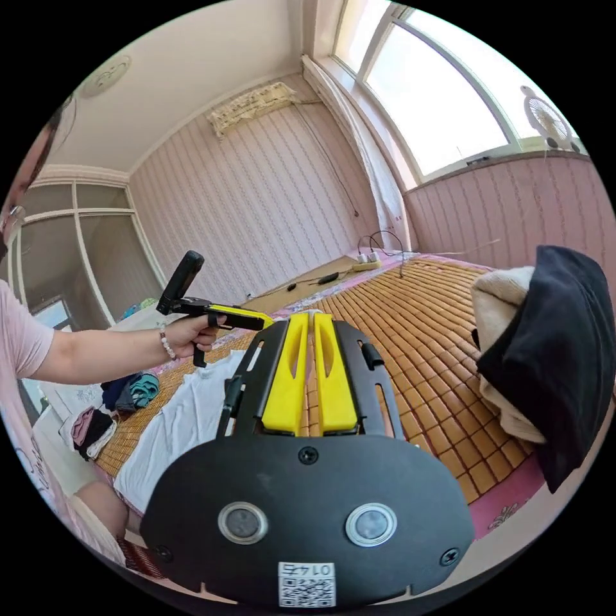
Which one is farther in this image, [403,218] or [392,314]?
[403,218]

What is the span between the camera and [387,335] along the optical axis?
0.447 m

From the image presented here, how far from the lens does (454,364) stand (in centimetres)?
26.6

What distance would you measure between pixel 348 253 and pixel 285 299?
916 mm

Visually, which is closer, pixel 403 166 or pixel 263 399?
pixel 263 399

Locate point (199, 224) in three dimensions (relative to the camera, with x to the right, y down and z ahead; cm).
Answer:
(-121.0, -98.7, 167.1)

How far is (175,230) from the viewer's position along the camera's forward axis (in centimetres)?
165.6

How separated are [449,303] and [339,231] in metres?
1.582

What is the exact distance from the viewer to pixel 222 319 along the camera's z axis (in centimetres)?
29.6

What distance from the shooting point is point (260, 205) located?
1661 millimetres

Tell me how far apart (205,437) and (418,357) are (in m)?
0.556

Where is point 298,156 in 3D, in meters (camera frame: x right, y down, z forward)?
(-0.095, -1.645, 1.478)

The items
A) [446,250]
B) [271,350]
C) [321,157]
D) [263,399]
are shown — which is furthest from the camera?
[321,157]

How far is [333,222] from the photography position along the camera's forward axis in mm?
1738

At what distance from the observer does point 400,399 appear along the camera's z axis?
0.271m

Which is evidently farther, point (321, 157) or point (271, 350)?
point (321, 157)

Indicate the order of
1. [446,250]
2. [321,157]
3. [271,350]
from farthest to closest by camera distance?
[321,157] > [446,250] > [271,350]

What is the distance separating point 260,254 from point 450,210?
70.68 inches

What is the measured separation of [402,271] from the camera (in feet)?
2.559

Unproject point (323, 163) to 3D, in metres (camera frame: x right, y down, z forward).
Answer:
(0.169, -1.568, 1.512)

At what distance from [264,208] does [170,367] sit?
169.9 cm

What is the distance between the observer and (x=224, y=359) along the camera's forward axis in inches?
29.21

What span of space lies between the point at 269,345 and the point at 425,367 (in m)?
0.339
